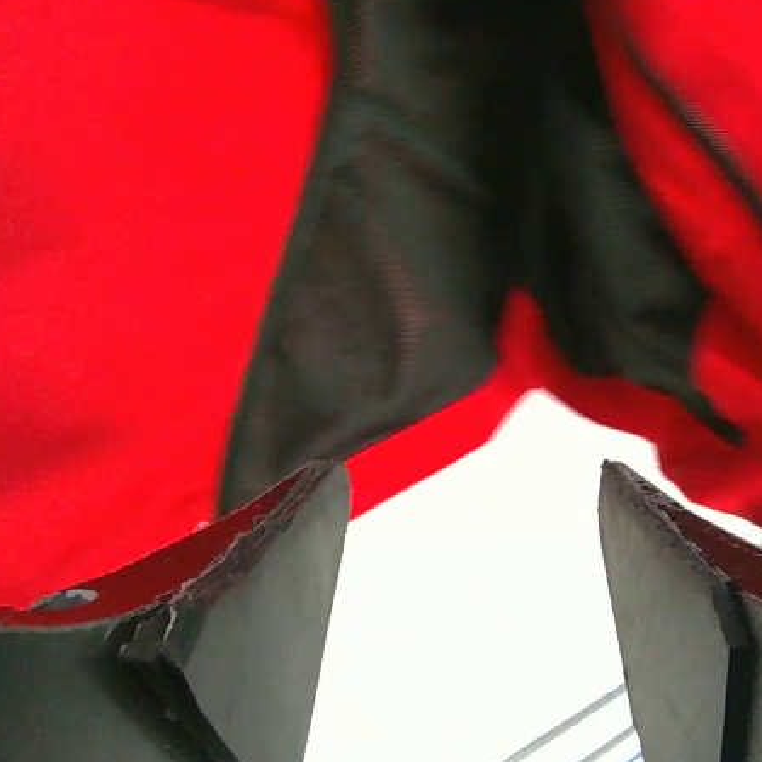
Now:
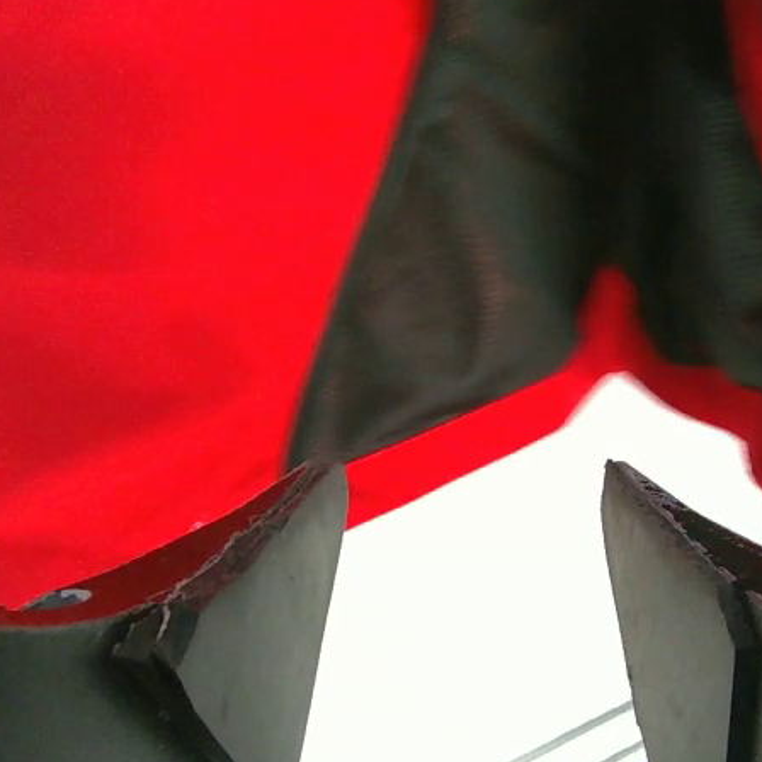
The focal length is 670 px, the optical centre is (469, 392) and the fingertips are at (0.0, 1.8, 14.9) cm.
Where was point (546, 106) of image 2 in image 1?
[449, 145]
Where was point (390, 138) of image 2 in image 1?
[302, 178]
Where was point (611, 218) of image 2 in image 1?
[517, 244]
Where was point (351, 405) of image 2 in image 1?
[281, 433]
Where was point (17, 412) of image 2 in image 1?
out of view
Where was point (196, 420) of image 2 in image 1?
[128, 452]
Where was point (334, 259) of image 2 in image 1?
[255, 293]
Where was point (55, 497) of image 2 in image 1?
out of view
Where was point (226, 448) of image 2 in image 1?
[160, 479]
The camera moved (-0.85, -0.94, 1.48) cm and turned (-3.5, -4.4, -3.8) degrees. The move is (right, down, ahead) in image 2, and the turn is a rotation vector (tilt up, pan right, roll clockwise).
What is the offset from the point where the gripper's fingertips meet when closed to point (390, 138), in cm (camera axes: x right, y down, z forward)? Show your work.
Same point in image 1: (302, 178)
Lens distortion: small
Without the rotation = (302, 178) rotated by (3.5, 4.4, 3.8) degrees = (369, 127)
Shift in x = 369 − 390 = -21 px
Pixels from centre = 369 − 469 = -100 px
Depth = (focal length × move right − pixels from centre × move ahead) ÷ shift = (670 × (-0.85) − (-100) × 1.48) ÷ (-21) = (-569.5 − (-148)) ÷ (-21) = -421.5 ÷ (-21) = 20.1 cm
Right of the camera = (x − centre x) × depth ÷ focal length = (390 − 469) × 20.1 ÷ 670 = -2.4 cm
Down from the camera = (y − centre y) × depth ÷ focal length = (138 − 392) × 20.1 ÷ 670 = -7.6 cm
From the fingertips = (right, down, depth) − fingertips = (-2.4, -7.6, 20.1) − (0.0, 1.8, 14.9) = (-2.4, -9.4, 5.2) cm
Between the fingers? no
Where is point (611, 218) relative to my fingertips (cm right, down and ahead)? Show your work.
Same point in image 1: (517, 244)
Lens distortion: small
Without the rotation = (517, 244) rotated by (3.5, 4.4, 3.8) degrees = (582, 204)
Shift in x = 582 − 611 = -29 px
Pixels from centre = 582 − 469 = 113 px
Depth = (focal length × move right − pixels from centre × move ahead) ÷ shift = (670 × (-0.85) − 113 × 1.48) ÷ (-29) = (-569.5 − 167.24) ÷ (-29) = -736.74 ÷ (-29) = 25.4 cm
Right of the camera = (x − centre x) × depth ÷ focal length = (611 − 469) × 25.4 ÷ 670 = 5.4 cm
Down from the camera = (y − centre y) × depth ÷ focal length = (218 − 392) × 25.4 ÷ 670 = -6.6 cm
From the fingertips = (right, down, depth) − fingertips = (5.4, -6.6, 25.4) − (0.0, 1.8, 14.9) = (5.4, -8.4, 10.5) cm
Between the fingers? no
